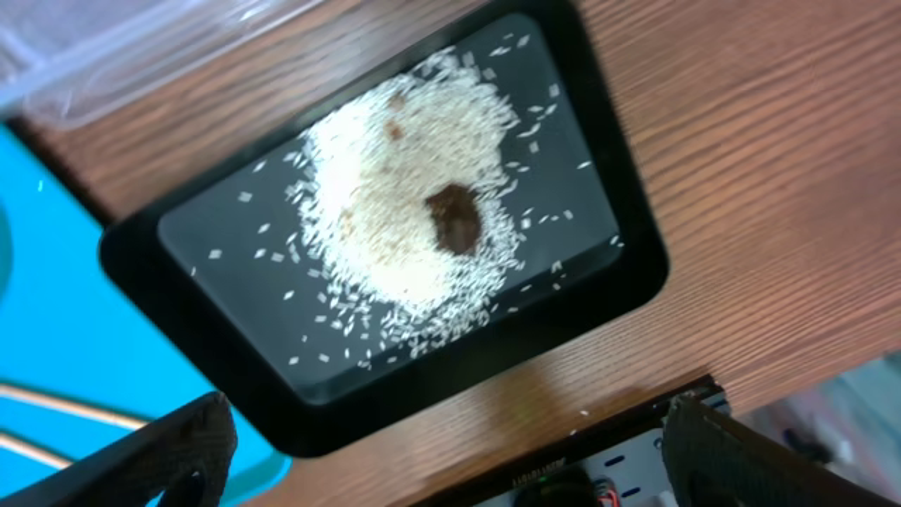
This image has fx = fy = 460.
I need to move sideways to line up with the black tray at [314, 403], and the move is 10 cm to the left.
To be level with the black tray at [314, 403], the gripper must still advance 18 cm.
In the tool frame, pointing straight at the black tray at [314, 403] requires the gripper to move down.
